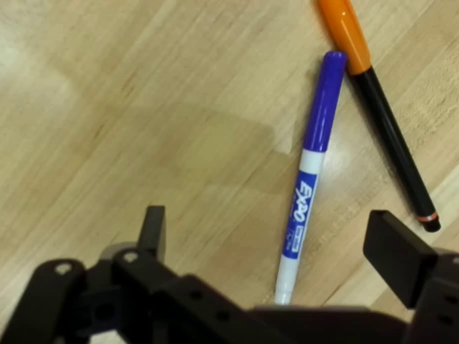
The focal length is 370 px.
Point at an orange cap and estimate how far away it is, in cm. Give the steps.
Location: (340, 18)
Endpoints: (334, 38), (360, 27)
Size in the image = √((360 − 334)² + (38 − 27)²) = 28 px
Actual size ≈ 1.2 cm
Depth = focal length × actual size / size in the image = 370 × 1.2 / 28 = 15.9 cm
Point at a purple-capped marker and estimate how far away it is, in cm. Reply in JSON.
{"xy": [331, 73], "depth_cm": 16.8}
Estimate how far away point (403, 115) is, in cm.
19.0
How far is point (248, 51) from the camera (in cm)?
16.9
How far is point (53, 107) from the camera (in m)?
0.163
